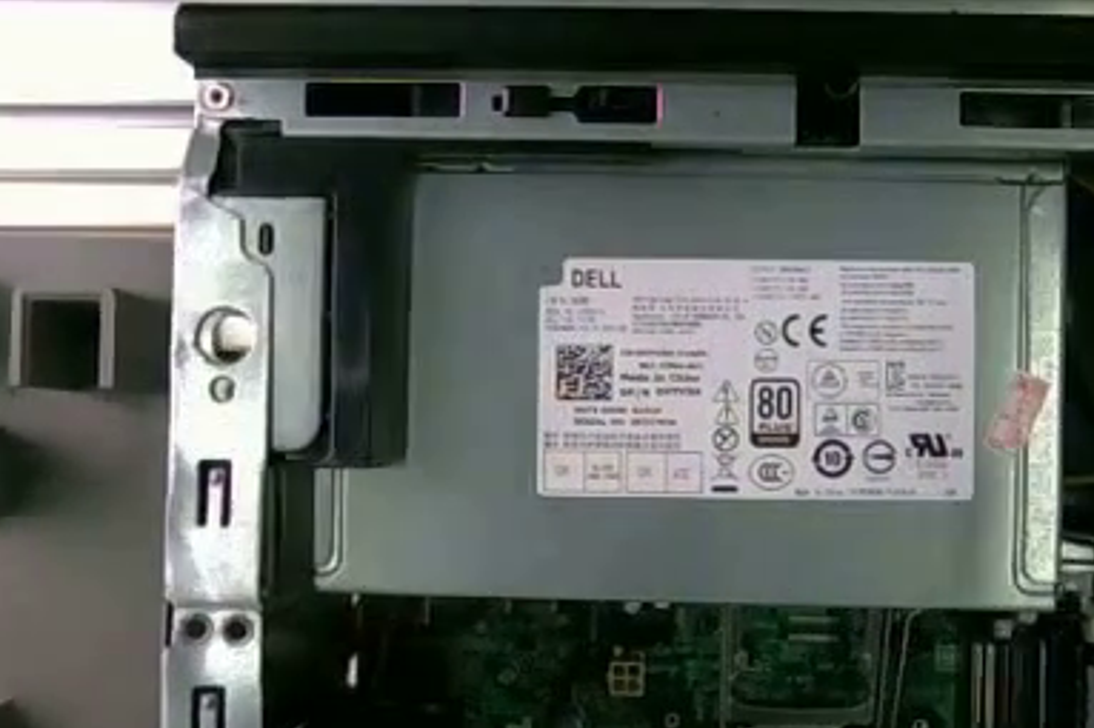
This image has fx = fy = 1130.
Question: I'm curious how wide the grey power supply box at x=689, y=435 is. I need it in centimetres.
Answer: 7.9 cm

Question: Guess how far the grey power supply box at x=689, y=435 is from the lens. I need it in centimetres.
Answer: 20.2 cm

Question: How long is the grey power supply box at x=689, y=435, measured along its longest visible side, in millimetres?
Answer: 115 mm

